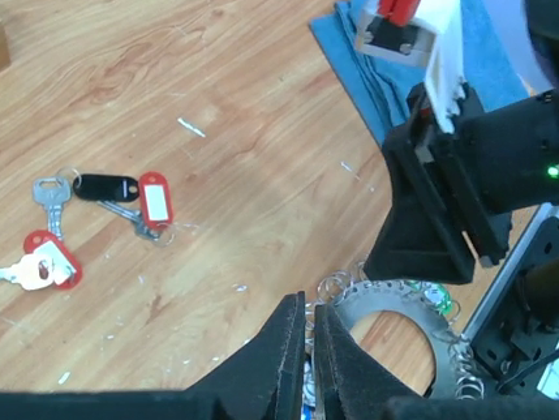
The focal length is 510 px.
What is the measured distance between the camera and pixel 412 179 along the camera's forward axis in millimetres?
268

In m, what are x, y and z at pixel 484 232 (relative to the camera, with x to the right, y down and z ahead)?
(0.111, 0.012, 0.270)

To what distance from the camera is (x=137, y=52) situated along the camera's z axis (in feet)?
1.502

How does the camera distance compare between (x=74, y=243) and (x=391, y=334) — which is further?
(x=391, y=334)

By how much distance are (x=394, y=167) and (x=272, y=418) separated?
22.6 cm

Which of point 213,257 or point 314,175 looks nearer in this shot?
point 213,257

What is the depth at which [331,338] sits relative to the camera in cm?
10.6

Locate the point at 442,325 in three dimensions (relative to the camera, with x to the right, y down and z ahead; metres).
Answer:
(0.142, 0.100, 0.430)

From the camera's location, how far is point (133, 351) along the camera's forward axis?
0.351 m

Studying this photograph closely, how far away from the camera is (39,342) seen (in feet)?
1.105

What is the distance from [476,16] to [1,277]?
553mm

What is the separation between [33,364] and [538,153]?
32.5 centimetres

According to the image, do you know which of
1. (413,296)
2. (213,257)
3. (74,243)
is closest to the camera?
(74,243)

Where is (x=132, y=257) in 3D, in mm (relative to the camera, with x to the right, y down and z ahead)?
(-108, 35, 380)

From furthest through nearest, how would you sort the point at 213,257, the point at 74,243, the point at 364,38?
the point at 213,257, the point at 74,243, the point at 364,38

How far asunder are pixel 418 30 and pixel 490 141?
2.66 inches

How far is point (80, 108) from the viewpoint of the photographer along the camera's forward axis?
418mm

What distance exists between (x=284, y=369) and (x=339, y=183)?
383 mm

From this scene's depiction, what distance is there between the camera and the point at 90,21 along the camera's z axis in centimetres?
45.6

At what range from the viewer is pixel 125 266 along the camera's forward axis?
37.5cm

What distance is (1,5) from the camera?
0.436m

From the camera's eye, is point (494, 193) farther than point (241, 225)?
No

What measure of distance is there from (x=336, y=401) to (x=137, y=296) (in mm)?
317
